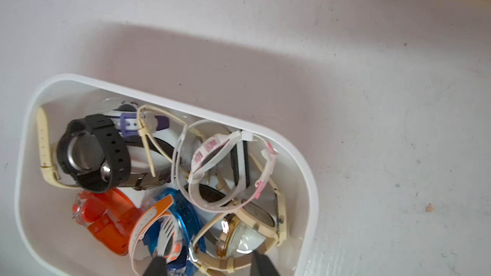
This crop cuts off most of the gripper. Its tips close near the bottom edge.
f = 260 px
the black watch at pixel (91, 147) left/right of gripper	left
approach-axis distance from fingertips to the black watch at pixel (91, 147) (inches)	5.5
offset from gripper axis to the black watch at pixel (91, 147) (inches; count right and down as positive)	-4.5, 1.5
